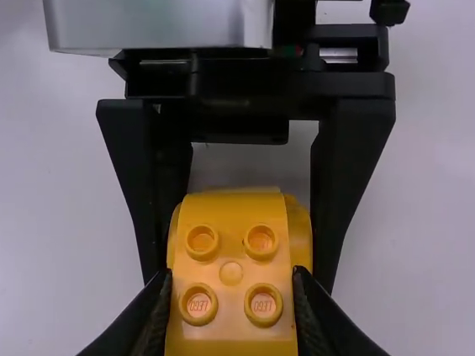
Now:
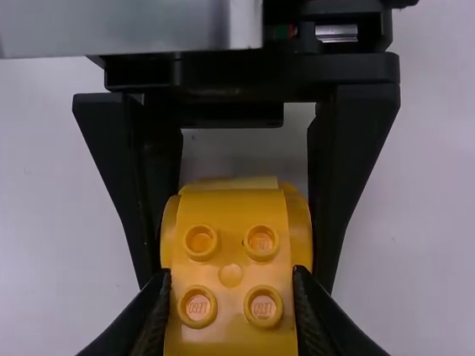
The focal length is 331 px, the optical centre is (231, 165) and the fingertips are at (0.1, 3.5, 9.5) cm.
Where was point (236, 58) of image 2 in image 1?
[247, 71]
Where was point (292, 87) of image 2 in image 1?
[297, 100]
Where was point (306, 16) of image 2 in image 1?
[311, 38]
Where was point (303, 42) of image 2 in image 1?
[309, 60]
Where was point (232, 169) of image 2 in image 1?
[237, 182]
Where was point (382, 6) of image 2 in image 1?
[378, 31]
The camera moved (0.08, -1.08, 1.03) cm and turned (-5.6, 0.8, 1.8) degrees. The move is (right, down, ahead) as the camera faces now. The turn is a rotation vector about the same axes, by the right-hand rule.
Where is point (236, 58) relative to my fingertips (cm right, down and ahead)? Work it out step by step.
In image 1: (247, 71)
Lens distortion: small
With the camera's turn undone = (247, 71) rotated by (5.6, -0.8, -1.8) degrees = (239, 35)
Parallax in y = 35 - 58 = -23 px
Pixels from centre = 35 - 165 = -130 px
Depth = (focal length * move down - pixels from centre * move ahead) / parallax = (331 * (-1.08) - (-130) * 1.03) / (-23) = (-357.48 - (-133.9)) / (-23) = -223.58 / (-23) = 9.7 cm
Right of the camera = (x - centre x) * depth / focal length = (236 - 231) * 9.7 / 331 = 0.1 cm
Down from the camera = (y - centre y) * depth / focal length = (58 - 165) * 9.7 / 331 = -3.1 cm
Offset = (right, down, depth) - fingertips = (0.1, -3.1, 9.7) - (0.1, 3.5, 9.5) = (0.0, -6.6, 0.2) cm
Between the fingers? no
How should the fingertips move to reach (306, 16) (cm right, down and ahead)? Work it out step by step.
In image 1: (311, 38)
Lens distortion: small
With the camera's turn undone = (311, 38) rotated by (5.6, -0.8, -1.8) degrees = (305, -3)
Parallax in y = -3 - 16 = -19 px
Pixels from centre = -3 - 165 = -168 px
Depth = (focal length * move down - pixels from centre * move ahead) / parallax = (331 * (-1.08) - (-168) * 1.03) / (-19) = (-357.48 - (-173.04)) / (-19) = -184.44 / (-19) = 9.7 cm
Right of the camera = (x - centre x) * depth / focal length = (306 - 231) * 9.7 / 331 = 2.2 cm
Down from the camera = (y - centre y) * depth / focal length = (16 - 165) * 9.7 / 331 = -4.4 cm
Offset = (right, down, depth) - fingertips = (2.2, -4.4, 9.7) - (0.1, 3.5, 9.5) = (2.1, -7.9, 0.2) cm
Between the fingers? no
